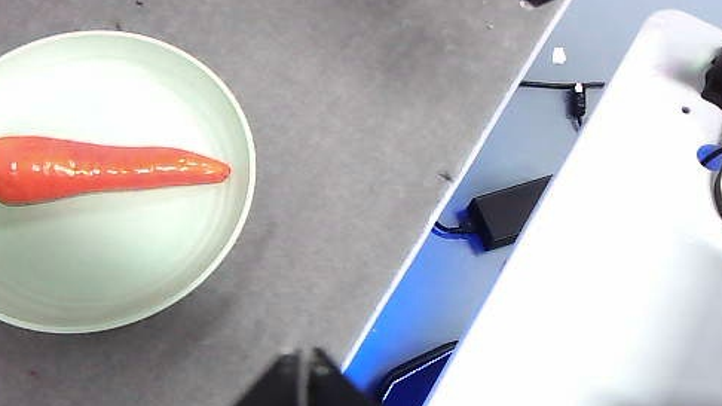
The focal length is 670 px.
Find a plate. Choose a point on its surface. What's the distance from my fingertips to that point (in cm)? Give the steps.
Where the fingertips would meet: at (303, 371), depth: about 13.3 cm
Plate: at (92, 262), depth: about 40.8 cm
Ahead = object depth - fingertip depth = 40.8 - 13.3 = 27.5 cm
Right of the fingertips: about -12.7 cm
Down from the fingertips: about -1.0 cm
Distance = sqrt(ahead^2 + right^2 + down^2) = sqrt(27.5^2 + (-12.7)^2 + (-1.0)^2) = 30.3 cm
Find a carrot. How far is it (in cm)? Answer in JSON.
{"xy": [27, 170], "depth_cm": 38.3}
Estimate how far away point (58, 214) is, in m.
0.418
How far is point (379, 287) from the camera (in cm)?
41.1
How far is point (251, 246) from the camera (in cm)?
41.8
